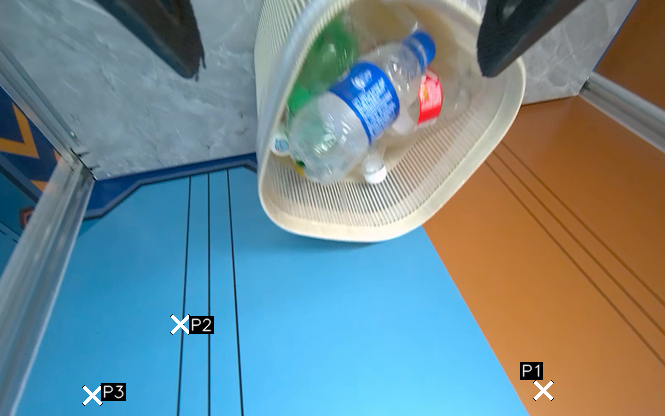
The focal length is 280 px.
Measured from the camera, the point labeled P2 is thirty-nine centimetres away.
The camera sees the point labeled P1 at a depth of thirty-two centimetres.
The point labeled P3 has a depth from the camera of thirty-four centimetres.
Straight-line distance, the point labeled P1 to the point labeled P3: fifty-four centimetres.
